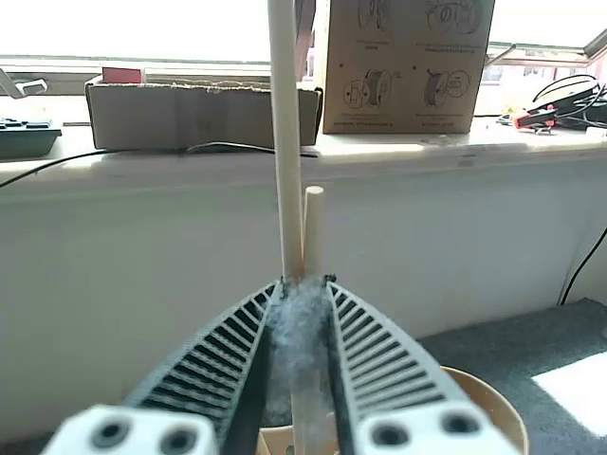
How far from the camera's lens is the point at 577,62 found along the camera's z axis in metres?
1.15

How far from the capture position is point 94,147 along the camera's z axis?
34.3 cm

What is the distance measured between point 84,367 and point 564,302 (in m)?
0.67

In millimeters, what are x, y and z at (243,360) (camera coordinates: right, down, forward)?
(-14, 31, 100)

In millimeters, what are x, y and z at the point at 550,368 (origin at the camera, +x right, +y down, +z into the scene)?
(304, 173, 528)

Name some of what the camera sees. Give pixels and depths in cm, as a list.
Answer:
- sill (398, 142): 45.5 cm
- cup (493, 409): 21.5 cm
- white wall (143, 285): 40.0 cm

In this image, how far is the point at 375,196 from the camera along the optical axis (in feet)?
1.51

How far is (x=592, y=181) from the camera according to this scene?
0.58 metres

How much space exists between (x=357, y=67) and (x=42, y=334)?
399 millimetres

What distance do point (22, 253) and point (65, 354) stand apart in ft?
0.35

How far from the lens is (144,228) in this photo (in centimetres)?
37.9

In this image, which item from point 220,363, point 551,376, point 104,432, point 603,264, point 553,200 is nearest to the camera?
point 104,432

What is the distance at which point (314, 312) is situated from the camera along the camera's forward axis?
121 mm

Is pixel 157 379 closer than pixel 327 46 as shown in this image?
Yes

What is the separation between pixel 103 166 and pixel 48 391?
0.23 metres

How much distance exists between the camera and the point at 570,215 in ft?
1.96

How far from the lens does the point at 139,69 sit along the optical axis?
36.8 centimetres

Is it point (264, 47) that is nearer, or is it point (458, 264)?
point (458, 264)
